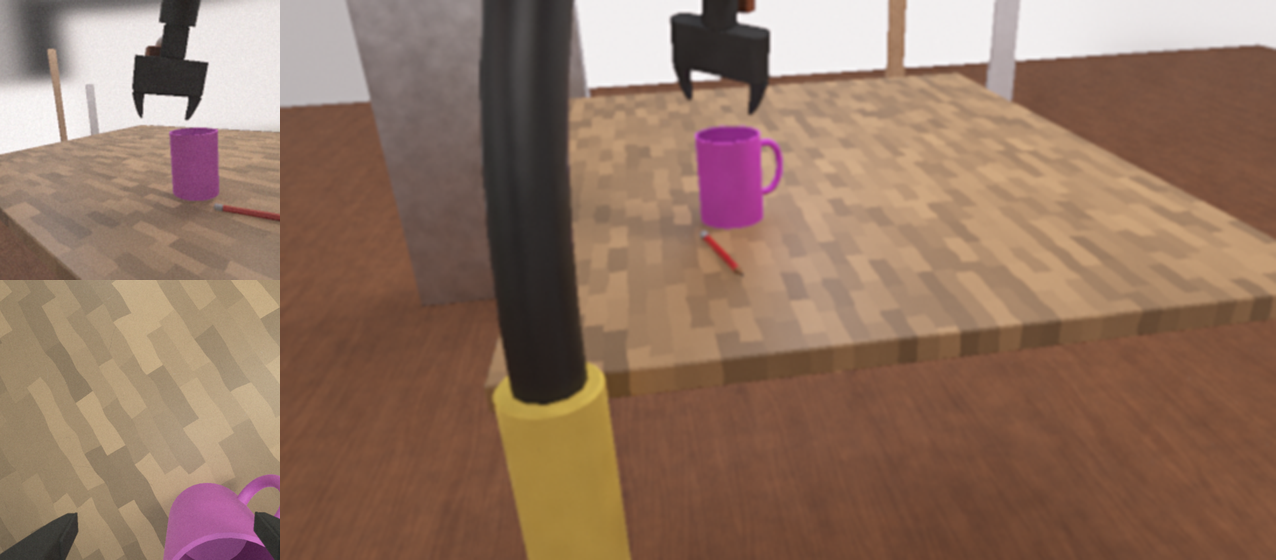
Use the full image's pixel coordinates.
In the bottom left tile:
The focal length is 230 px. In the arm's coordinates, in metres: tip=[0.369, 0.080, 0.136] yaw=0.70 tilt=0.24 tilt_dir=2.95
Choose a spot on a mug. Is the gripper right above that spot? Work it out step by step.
Mug: pixel (223, 519)
Going straight down, the gripper lands at: (174, 470)
Error right in the picture ~ 0.033 m
Error up in the picture ~ -0.012 m
Picture right, in the arm's axes = (cos(yaw), sin(yaw)) = (cos(0.70), sin(0.70)) = (0.765, 0.644)
Picture up, in the arm's axes = (-sin(yaw), cos(yaw)) = (-0.644, 0.765)
Move = error right * picture right + error up * picture up = 0.033 * (0.765, 0.644) + (-0.012) * (-0.644, 0.765) = (0.033, 0.012) m
Goal = tip + move = (0.369, 0.080) + (0.033, 0.012) = (0.402, 0.092) m
Distance to move = sqrt(0.033**2 + 0.012**2) = 0.035 m
Lined up (within 0.02 m)? 0.035 >= 0.02, so no
